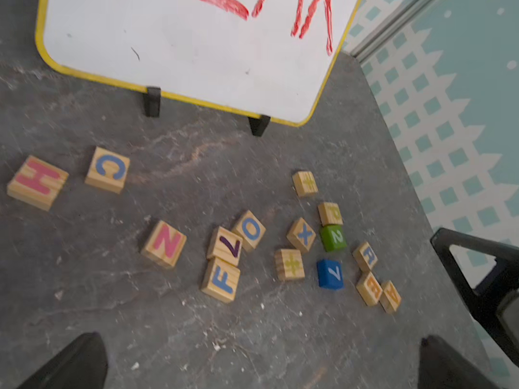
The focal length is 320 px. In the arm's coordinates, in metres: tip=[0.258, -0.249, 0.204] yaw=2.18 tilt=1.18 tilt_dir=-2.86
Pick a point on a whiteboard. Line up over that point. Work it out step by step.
Whiteboard: pixel (136, 26)
Spot straight below the gripper: (86, 384)
Error right in the picture ~ -0.047 m (measured parallel to the ground, though from here the point appears right of the landing spot)
Error up in the picture ~ 0.265 m
Picture right, in the arm's axes = (cos(yaw), sin(yaw)) = (cos(2.18), sin(2.18)) = (-0.572, 0.820)
Picture up, in the arm's axes = (-sin(yaw), cos(yaw)) = (-0.820, -0.572)
Move = error right * picture right + error up * picture up = -0.047 * (-0.572, 0.820) + 0.265 * (-0.820, -0.572) = (-0.190, -0.190) m
New position = tip + move = (0.258, -0.249) + (-0.190, -0.190) = (0.068, -0.439) m
Distance to move = sqrt((-0.190)**2 + (-0.190)**2) = 0.269 m
Already lined up (within 0.02 m)? 0.269 >= 0.02, so no
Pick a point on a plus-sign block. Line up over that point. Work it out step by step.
Plus-sign block: pixel (287, 258)
Spot straight below the gripper: (86, 384)
Error right in the picture ~ 0.180 m
Error up in the picture ~ 0.120 m
Picture right, in the arm's axes = (cos(yaw), sin(yaw)) = (cos(2.18), sin(2.18)) = (-0.572, 0.820)
Picture up, in the arm's axes = (-sin(yaw), cos(yaw)) = (-0.820, -0.572)
Move = error right * picture right + error up * picture up = 0.180 * (-0.572, 0.820) + 0.120 * (-0.820, -0.572) = (-0.201, 0.079) m
New position = tip + move = (0.258, -0.249) + (-0.201, 0.079) = (0.057, -0.170) m
Distance to move = sqrt((-0.201)**2 + 0.079**2) = 0.216 m
Already lined up (within 0.02 m)? 0.216 >= 0.02, so no
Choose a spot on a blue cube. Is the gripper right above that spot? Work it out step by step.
Blue cube: pixel (329, 268)
Spot straight below the gripper: (86, 384)
Error right in the picture ~ 0.246 m
Error up in the picture ~ 0.121 m
Picture right, in the arm's axes = (cos(yaw), sin(yaw)) = (cos(2.18), sin(2.18)) = (-0.572, 0.820)
Picture up, in the arm's axes = (-sin(yaw), cos(yaw)) = (-0.820, -0.572)
Move = error right * picture right + error up * picture up = 0.246 * (-0.572, 0.820) + 0.121 * (-0.820, -0.572) = (-0.240, 0.133) m
New position = tip + move = (0.258, -0.249) + (-0.240, 0.133) = (0.018, -0.116) m
Distance to move = sqrt((-0.240)**2 + 0.133**2) = 0.274 m
Lined up (within 0.02 m)? 0.274 >= 0.02, so no
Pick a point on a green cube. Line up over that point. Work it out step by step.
Green cube: pixel (332, 234)
Spot straight below the gripper: (86, 384)
Error right in the picture ~ 0.260 m
Error up in the picture ~ 0.166 m
Picture right, in the arm's axes = (cos(yaw), sin(yaw)) = (cos(2.18), sin(2.18)) = (-0.572, 0.820)
Picture up, in the arm's axes = (-sin(yaw), cos(yaw)) = (-0.820, -0.572)
Move = error right * picture right + error up * picture up = 0.260 * (-0.572, 0.820) + 0.166 * (-0.820, -0.572) = (-0.285, 0.118) m
New position = tip + move = (0.258, -0.249) + (-0.285, 0.118) = (-0.027, -0.131) m
Distance to move = sqrt((-0.285)**2 + 0.118**2) = 0.308 m
Already lined up (within 0.02 m)? 0.308 >= 0.02, so no
